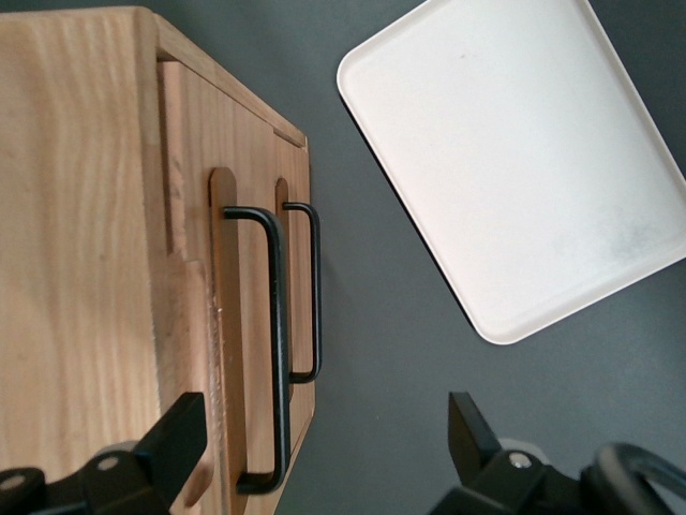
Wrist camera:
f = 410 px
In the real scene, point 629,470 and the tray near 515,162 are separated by 16.5 inches, point to point.
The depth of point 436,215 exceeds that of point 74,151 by 12.1 inches.
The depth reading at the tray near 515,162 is 18.1 inches.
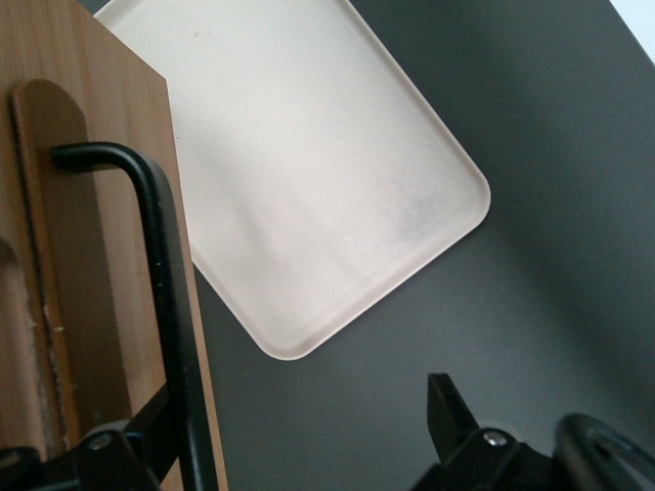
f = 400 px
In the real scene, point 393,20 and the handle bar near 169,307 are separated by 14.0 inches, point to point.
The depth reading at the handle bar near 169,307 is 4.8 inches.
